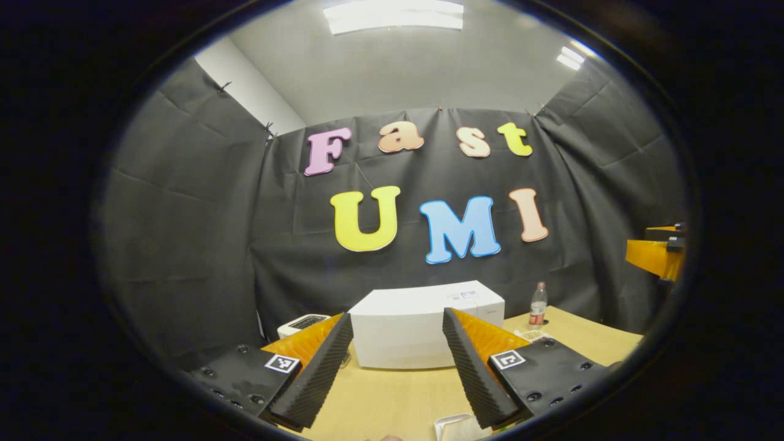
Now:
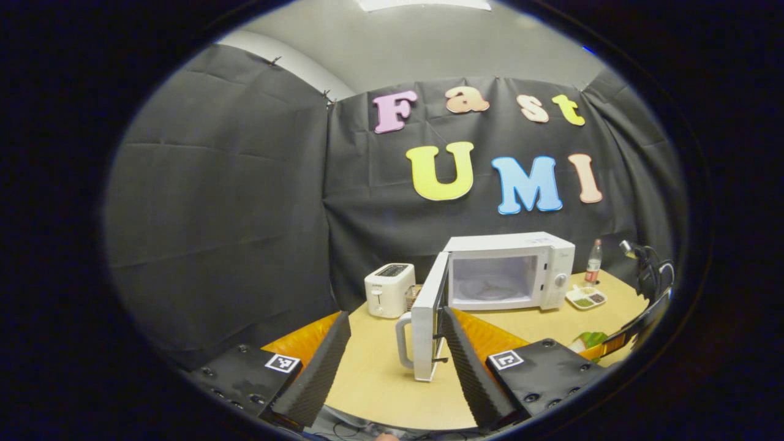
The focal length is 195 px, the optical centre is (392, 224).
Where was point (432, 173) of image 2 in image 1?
[354, 221]
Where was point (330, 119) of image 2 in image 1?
[266, 156]
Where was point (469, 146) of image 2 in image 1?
[396, 190]
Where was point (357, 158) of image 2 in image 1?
[283, 203]
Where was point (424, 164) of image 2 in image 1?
[348, 212]
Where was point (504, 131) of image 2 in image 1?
[437, 171]
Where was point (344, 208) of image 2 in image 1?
[268, 254]
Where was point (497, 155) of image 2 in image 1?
[426, 199]
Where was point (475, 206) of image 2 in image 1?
[401, 256]
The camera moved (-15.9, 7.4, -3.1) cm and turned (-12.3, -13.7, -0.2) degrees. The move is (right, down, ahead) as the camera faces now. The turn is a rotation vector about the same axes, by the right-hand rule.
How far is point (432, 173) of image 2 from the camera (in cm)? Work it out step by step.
Match in image 1: (354, 221)
Lens distortion: too large to triangulate
Depth by eye ≈ 93.9 cm
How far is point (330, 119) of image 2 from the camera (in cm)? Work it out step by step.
Match in image 1: (266, 156)
Lens distortion: too large to triangulate
Depth by eye ≈ 111.6 cm
